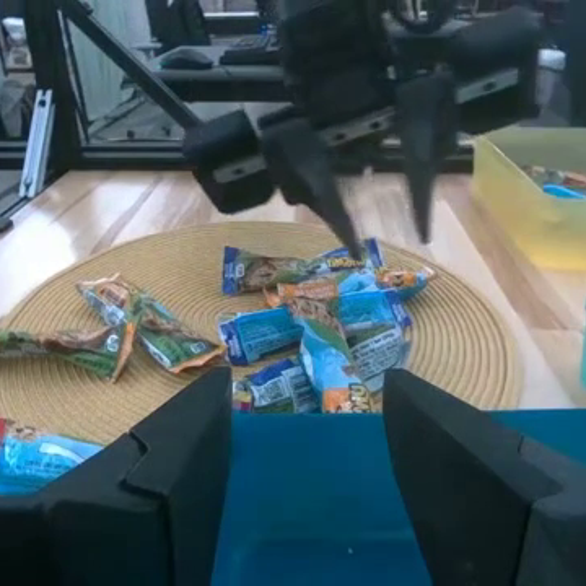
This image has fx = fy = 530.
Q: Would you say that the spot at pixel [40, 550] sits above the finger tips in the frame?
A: No.
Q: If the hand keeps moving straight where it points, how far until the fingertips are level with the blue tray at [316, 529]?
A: Approx. 87 mm.
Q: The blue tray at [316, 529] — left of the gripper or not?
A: No.
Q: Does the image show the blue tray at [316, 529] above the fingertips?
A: No.
